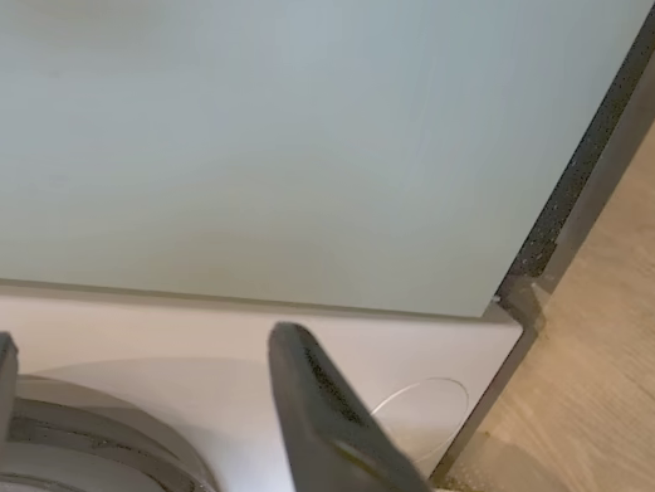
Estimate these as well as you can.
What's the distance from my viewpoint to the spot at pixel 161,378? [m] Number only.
0.461
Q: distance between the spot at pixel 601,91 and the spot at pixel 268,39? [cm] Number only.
25.7
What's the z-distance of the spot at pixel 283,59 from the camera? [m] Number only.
0.392
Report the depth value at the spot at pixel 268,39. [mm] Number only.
382
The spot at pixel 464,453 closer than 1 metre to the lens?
yep
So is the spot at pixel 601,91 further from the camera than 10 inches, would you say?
yep
